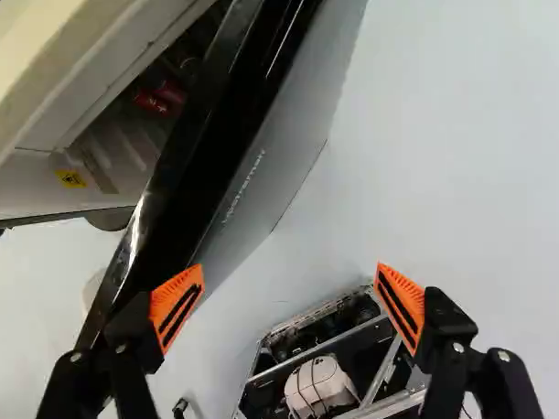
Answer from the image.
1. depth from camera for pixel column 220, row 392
About 1049mm from the camera.
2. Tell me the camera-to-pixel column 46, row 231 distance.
1114mm, roughly.
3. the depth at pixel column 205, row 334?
Pixel column 205, row 334 sits about 1011mm away.
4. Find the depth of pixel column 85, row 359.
Pixel column 85, row 359 sits about 101mm away.
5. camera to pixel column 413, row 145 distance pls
838mm.
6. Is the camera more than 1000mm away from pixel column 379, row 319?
No.
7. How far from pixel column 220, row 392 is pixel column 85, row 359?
Around 1285mm, point to point.
